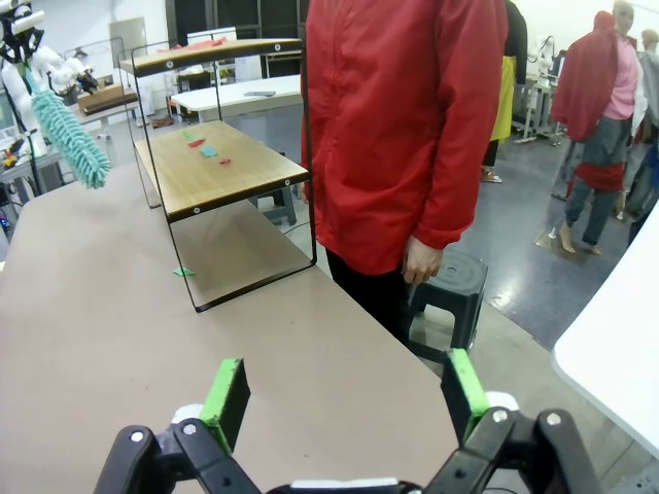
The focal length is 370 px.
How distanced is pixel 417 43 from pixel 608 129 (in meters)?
1.79

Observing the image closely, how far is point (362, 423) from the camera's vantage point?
0.37m

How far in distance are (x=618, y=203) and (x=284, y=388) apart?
308.7 centimetres

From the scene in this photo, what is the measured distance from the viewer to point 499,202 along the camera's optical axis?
254.5cm

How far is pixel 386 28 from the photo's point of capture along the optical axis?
500 mm

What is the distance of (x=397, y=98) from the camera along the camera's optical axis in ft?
1.78

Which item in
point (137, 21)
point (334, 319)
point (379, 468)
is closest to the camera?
point (379, 468)

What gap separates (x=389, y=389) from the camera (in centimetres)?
40.7

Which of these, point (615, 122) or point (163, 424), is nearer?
point (163, 424)

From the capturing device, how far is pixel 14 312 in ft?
1.63

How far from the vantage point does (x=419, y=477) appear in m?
0.32

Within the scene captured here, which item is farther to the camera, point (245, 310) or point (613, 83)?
point (613, 83)

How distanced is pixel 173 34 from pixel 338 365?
6.77m

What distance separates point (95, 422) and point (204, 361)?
165mm

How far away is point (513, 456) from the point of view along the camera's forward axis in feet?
0.29

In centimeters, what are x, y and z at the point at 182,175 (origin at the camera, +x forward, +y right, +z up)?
(52.2, -22.1, 12.2)

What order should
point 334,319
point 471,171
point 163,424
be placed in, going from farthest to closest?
point 471,171
point 334,319
point 163,424

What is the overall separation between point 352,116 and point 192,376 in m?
0.47

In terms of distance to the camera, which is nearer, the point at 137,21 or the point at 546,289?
the point at 546,289

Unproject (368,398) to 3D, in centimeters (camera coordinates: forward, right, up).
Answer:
(39.8, 4.4, -16.1)

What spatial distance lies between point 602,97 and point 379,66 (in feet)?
5.74

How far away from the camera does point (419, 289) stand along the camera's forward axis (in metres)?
1.26

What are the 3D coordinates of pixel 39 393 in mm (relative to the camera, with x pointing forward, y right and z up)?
(373, -399, -189)
